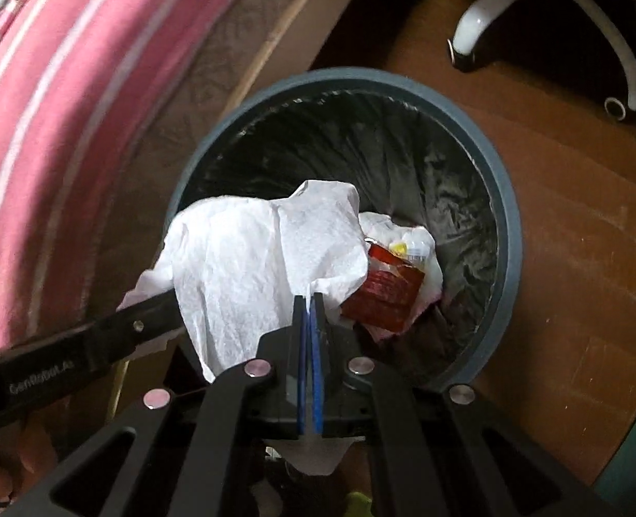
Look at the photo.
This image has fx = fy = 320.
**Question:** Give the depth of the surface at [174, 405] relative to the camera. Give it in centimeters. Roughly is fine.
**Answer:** The surface at [174, 405] has a depth from the camera of 7 centimeters.

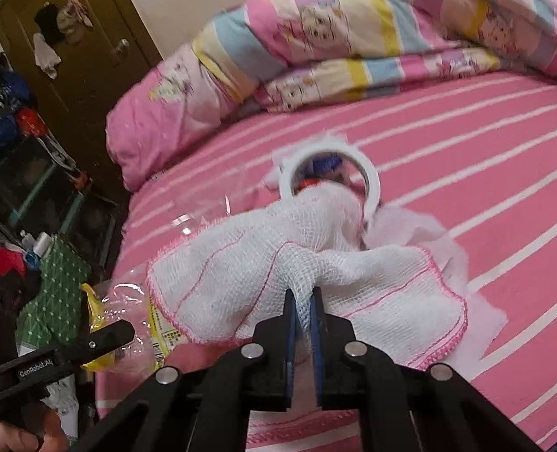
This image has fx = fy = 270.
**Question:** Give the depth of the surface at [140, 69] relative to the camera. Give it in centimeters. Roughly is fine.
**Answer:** The surface at [140, 69] has a depth from the camera of 127 centimeters.

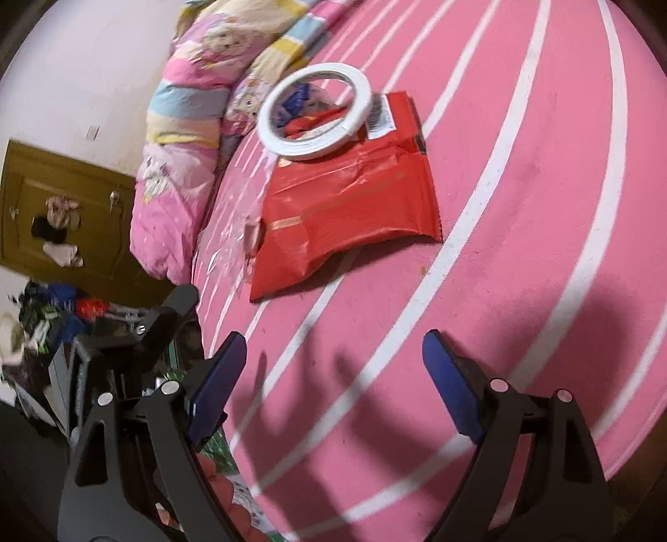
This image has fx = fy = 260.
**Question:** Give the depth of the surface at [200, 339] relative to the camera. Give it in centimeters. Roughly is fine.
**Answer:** The surface at [200, 339] has a depth from the camera of 158 centimeters.

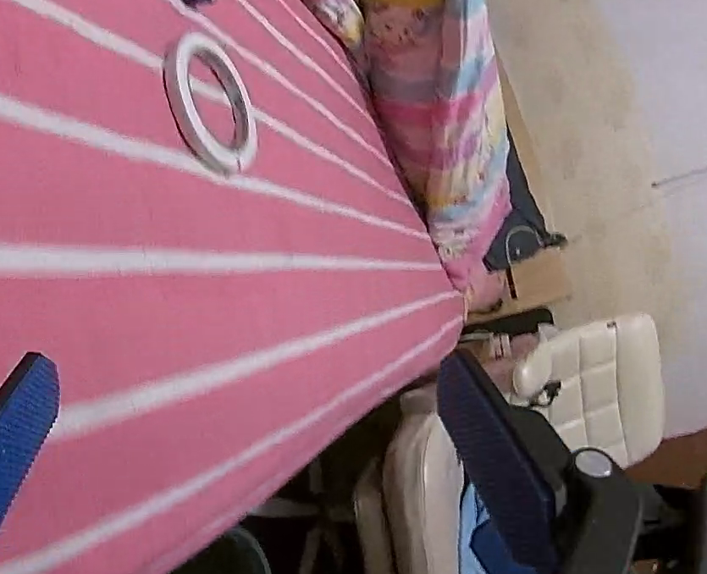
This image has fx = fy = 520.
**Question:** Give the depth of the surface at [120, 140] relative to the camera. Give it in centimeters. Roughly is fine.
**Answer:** The surface at [120, 140] has a depth from the camera of 24 centimeters.

